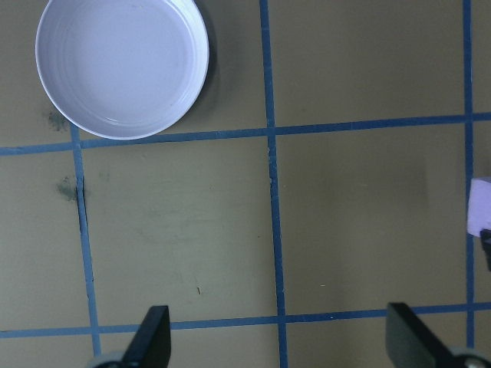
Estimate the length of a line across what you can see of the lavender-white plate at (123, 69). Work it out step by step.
Physical size ≈ 19.5 cm
Opposite edges: (37, 70), (207, 70)
Apparent size = 207 - 37 = 170 px
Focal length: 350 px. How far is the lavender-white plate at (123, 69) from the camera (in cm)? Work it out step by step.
Depth = focal length · physical size / apparent size = 350 · 19.5 / 170 = 40.1 cm
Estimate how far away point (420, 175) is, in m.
0.437
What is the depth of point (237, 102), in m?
0.432
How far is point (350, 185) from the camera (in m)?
0.439
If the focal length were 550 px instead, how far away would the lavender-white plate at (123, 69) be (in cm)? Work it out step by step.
Depth = focal length · physical size / apparent size = 550 · 19.5 / 170 = 63.1 cm
